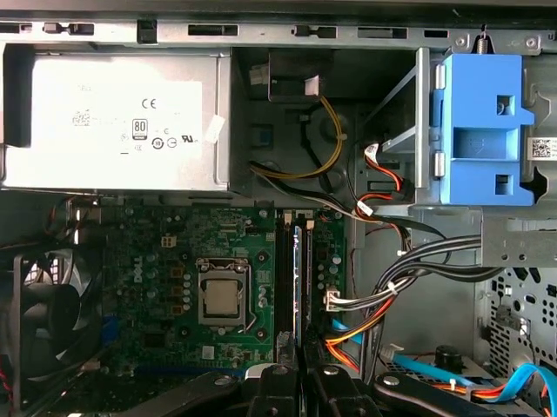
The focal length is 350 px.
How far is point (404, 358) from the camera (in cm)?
30.5
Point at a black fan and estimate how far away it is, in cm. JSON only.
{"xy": [49, 325], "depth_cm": 22.7}
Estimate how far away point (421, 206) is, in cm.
19.8
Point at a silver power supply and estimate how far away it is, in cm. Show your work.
Pixel: (113, 122)
Edge pixels: (124, 188), (128, 52)
Size in pixels = √((128 − 124)² + (188 − 52)²) = 136 px
Real size ≈ 7.8 cm
Depth = focal length × real size / size in pixels = 350 × 7.8 / 136 = 20.1 cm
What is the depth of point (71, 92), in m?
0.195
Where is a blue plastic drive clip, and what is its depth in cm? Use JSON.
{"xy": [484, 129], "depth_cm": 18.4}
